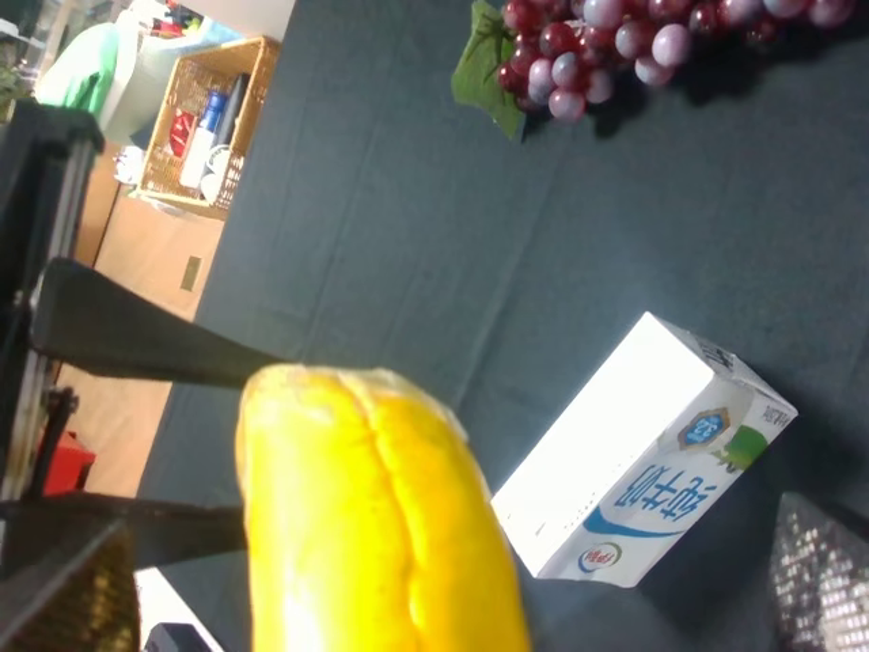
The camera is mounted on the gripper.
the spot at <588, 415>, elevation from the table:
64 mm
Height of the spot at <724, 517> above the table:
0 mm
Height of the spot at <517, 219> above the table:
0 mm
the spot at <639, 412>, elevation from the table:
64 mm
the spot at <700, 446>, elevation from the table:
40 mm
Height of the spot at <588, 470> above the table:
64 mm
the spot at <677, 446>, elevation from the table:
52 mm
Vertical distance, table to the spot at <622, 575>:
16 mm
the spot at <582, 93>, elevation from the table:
21 mm
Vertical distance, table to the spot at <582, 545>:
54 mm
